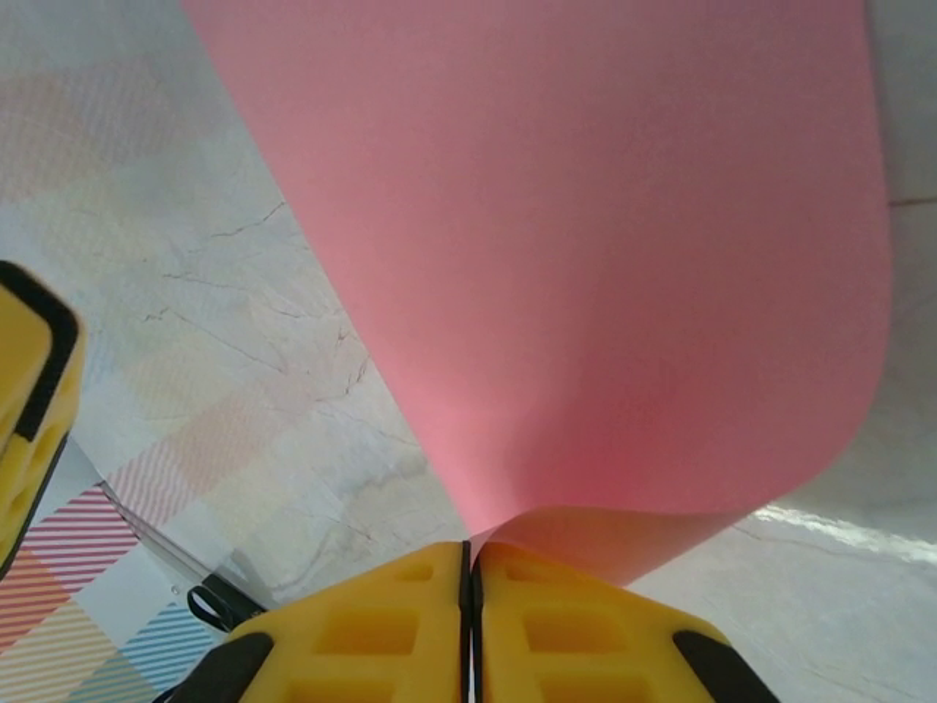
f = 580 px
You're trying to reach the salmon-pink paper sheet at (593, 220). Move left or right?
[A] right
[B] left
A
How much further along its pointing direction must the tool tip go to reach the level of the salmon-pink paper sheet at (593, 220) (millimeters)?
10 millimeters.
